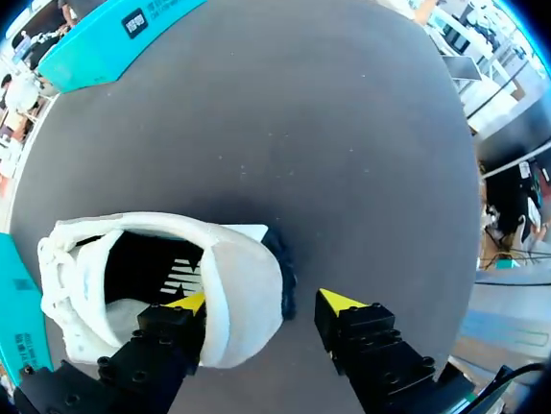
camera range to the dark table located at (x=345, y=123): 8.2 in
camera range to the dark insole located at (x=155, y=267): 4.9 in
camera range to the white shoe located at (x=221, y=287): 2.7 in
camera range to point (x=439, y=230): 7.3 in
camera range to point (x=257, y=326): 2.9 in
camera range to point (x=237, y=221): 7.1 in
